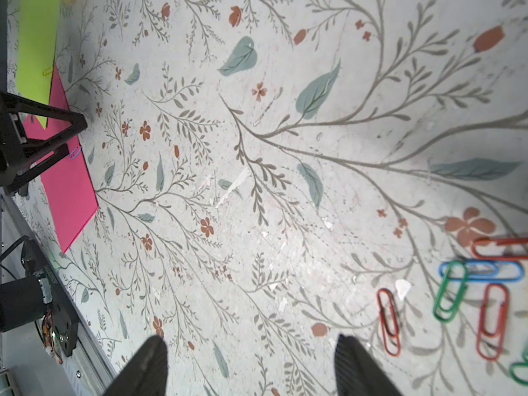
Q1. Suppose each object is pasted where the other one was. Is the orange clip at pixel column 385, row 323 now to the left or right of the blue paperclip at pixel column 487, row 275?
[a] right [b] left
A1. [a] right

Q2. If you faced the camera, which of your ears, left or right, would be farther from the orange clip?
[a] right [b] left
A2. [a] right

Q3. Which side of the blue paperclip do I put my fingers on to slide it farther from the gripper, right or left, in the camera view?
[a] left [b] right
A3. [a] left

